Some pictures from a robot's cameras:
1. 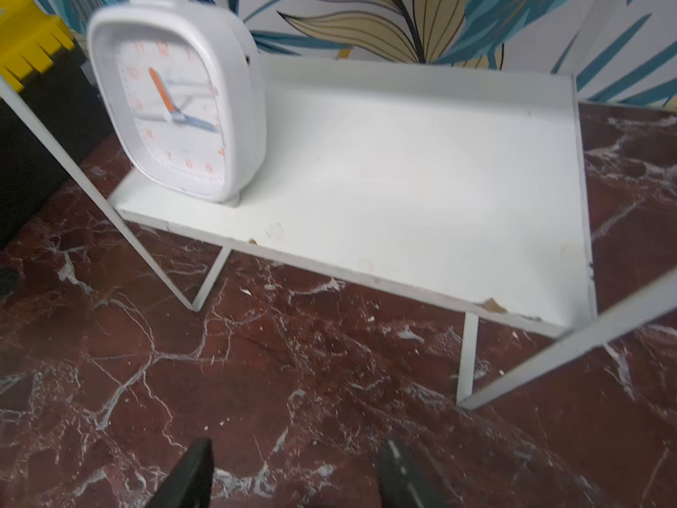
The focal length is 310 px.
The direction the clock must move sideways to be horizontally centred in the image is right.
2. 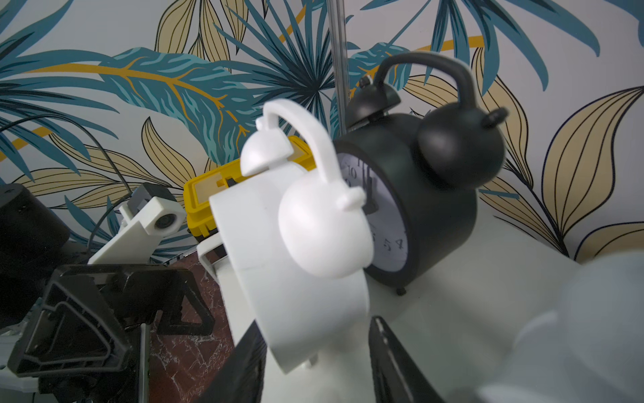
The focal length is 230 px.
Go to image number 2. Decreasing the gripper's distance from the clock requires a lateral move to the right.
